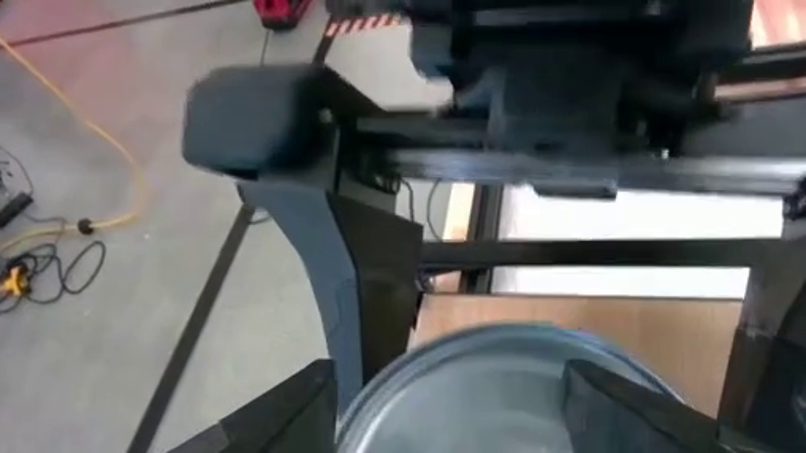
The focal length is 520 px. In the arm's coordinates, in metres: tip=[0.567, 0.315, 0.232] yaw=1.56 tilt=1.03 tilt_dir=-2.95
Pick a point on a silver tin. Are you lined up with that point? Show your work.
Silver tin: at (529, 444)
Spot straight below the gripper: (461, 396)
Error right in the picture ≈ 0.012 m
Error up in the picture ≈ -0.011 m
Picture right, in the arm's axes = (cos(yaw), sin(yaw)) = (cos(1.56), sin(1.56)) = (0.011, 1.000)
Picture up, in the arm's axes = (-sin(yaw), cos(yaw)) = (-1.000, 0.011)
Move = error right × picture right + error up × picture up = 0.012 × (0.011, 1.000) + (-0.011) × (-1.000, 0.011) = (0.011, 0.012) m
New position = tip + move = (0.567, 0.315) + (0.011, 0.012) = (0.578, 0.327) m
Length of the move = √(0.011² + 0.012²) = 0.016 m
Lined up (within 0.02 m)? 0.016 < 0.02, so yes
